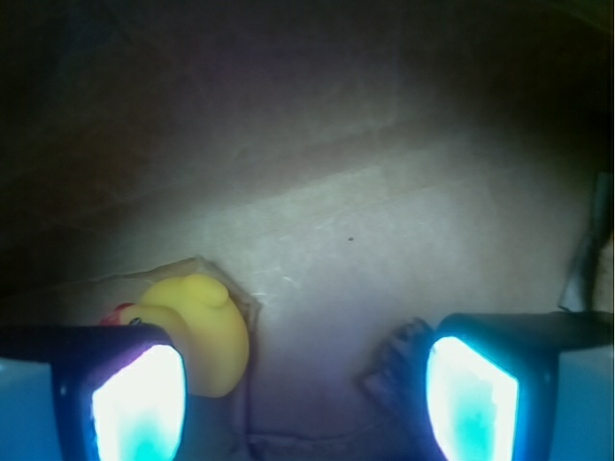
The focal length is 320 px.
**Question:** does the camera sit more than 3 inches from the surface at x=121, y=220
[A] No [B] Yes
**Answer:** [B]

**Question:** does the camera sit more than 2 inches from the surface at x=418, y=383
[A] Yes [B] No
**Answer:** [A]

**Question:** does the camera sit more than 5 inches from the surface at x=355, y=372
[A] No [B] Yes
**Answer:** [A]

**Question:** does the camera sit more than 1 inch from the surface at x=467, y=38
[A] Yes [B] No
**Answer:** [A]

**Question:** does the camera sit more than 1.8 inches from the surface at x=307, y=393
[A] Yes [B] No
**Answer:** [A]

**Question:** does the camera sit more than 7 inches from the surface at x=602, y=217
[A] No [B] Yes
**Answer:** [A]

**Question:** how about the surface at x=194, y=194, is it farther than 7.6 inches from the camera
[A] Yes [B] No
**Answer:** [B]

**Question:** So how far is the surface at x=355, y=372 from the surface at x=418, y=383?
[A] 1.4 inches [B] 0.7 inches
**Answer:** [B]

